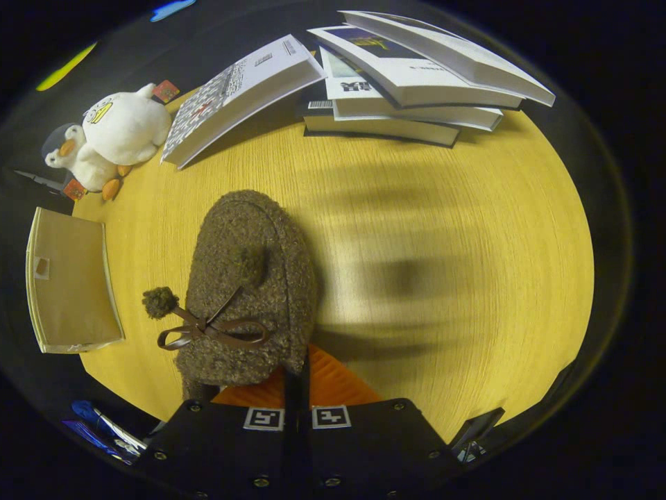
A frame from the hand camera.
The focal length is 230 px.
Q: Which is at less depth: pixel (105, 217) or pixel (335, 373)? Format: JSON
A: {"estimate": "pixel (335, 373)"}
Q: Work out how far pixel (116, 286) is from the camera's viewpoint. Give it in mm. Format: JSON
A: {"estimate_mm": 254}
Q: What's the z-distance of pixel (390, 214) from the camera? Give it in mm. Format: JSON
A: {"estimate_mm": 202}
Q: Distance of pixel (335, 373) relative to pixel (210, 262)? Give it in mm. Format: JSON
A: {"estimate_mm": 103}
